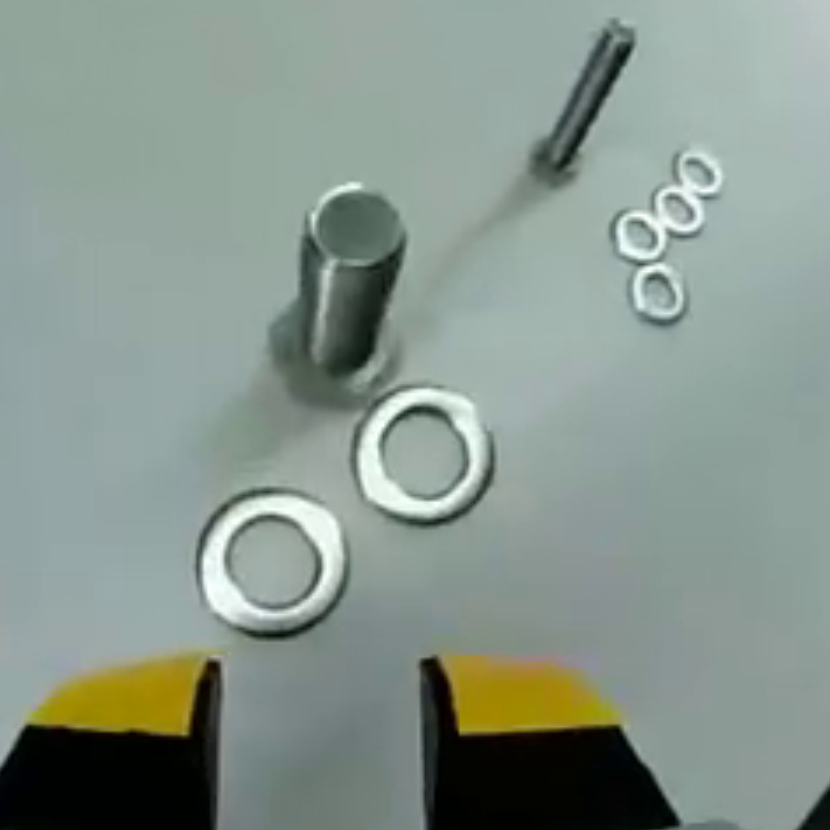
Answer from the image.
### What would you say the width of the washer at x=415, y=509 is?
roughly 0.035 m

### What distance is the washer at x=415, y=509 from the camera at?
roughly 0.177 m

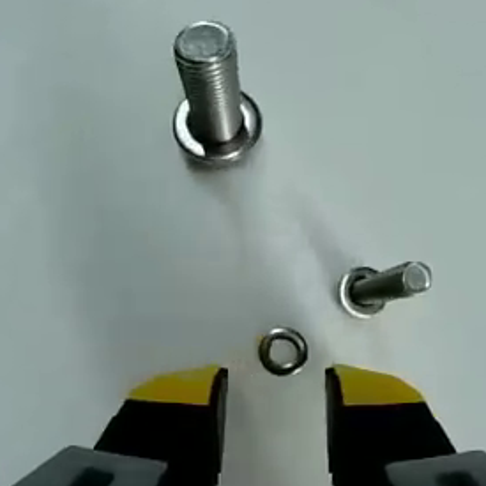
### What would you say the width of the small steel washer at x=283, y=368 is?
roughly 0.019 m

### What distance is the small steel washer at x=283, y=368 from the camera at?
roughly 0.137 m

